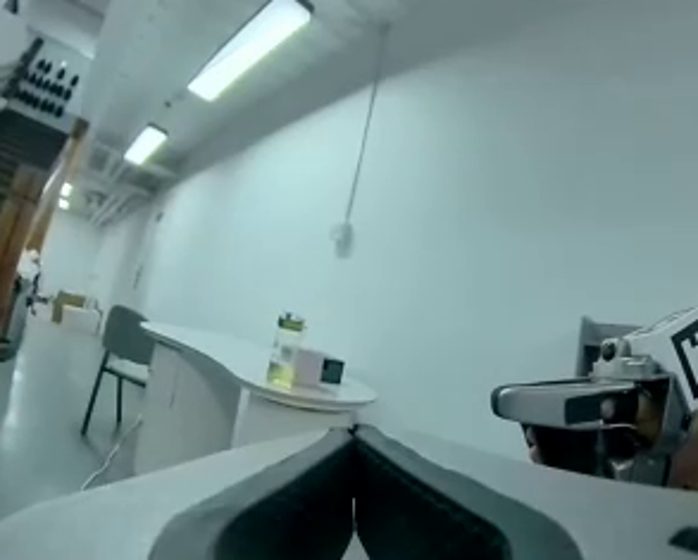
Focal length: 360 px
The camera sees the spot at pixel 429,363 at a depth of 45.1 in.
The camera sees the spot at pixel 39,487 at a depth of 42.0 in.
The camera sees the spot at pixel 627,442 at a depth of 8.9 in.
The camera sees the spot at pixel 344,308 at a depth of 58.1 in.
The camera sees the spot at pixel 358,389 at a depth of 42.0 in.
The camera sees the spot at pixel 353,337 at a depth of 55.2 in.
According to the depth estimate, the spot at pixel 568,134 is 38.5 in from the camera.
